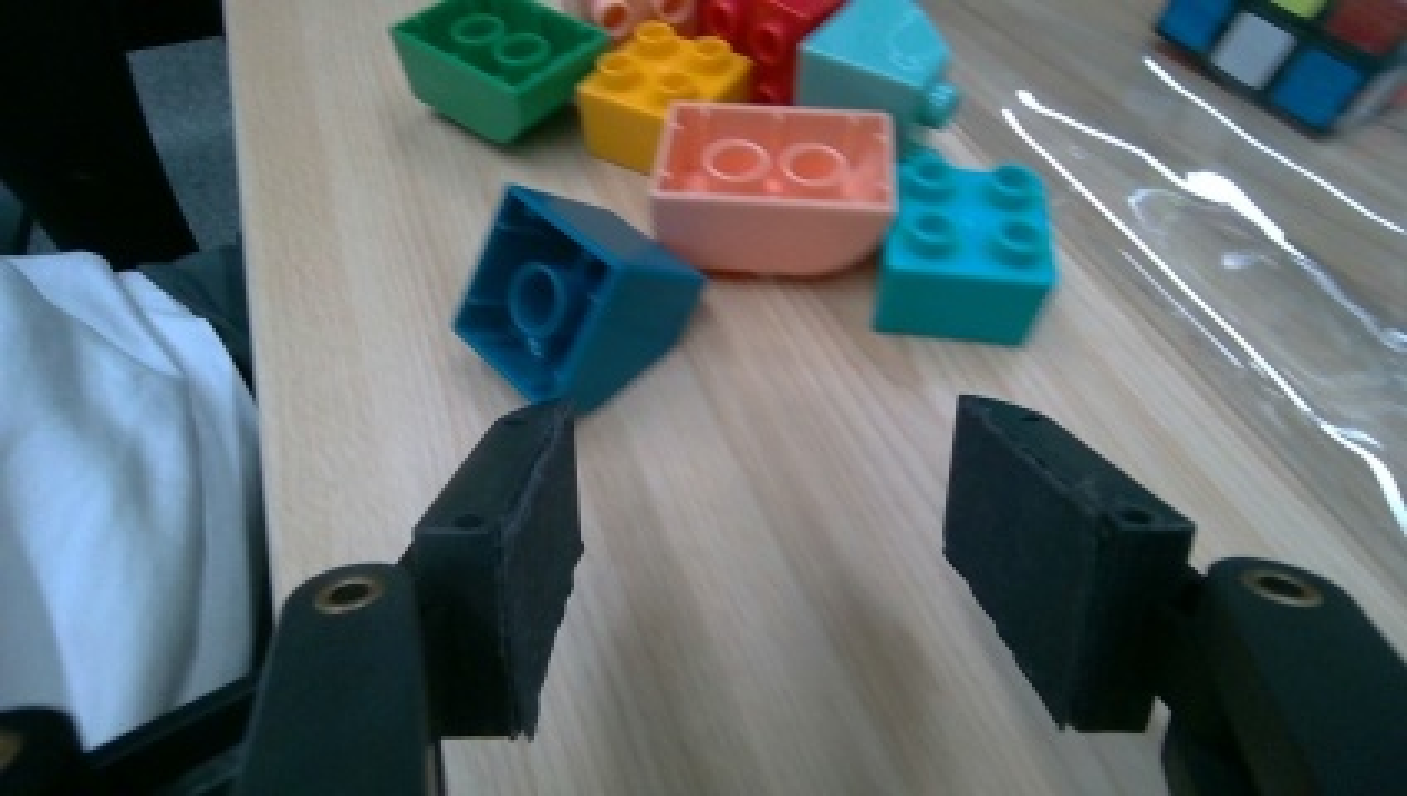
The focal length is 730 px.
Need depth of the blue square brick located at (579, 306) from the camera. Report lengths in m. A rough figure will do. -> 0.13 meters.
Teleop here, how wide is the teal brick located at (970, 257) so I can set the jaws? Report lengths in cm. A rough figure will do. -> 3 centimeters.
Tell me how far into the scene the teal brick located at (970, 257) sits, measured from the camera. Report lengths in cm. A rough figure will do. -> 14 centimeters.
